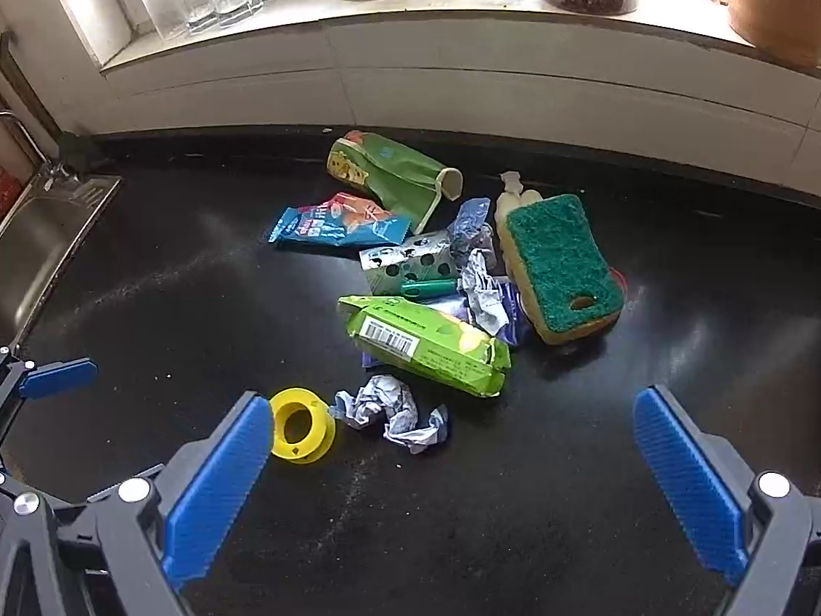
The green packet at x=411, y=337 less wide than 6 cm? yes
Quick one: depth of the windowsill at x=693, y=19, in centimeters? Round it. Around 28 cm.
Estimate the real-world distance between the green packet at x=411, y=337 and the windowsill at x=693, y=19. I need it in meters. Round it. 0.33 m
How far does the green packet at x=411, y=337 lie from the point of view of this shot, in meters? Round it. I'd say 0.29 m.
